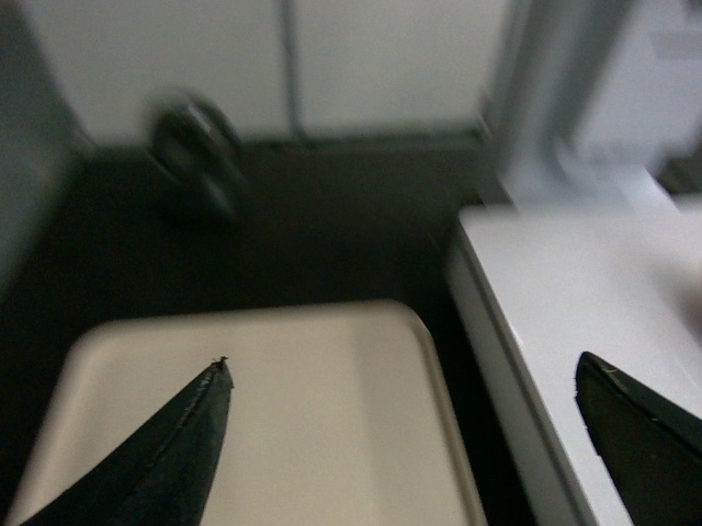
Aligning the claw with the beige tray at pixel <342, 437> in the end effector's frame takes 0.9 inches to the left and 8.3 inches down.
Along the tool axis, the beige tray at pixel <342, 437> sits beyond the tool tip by 6.0 inches.
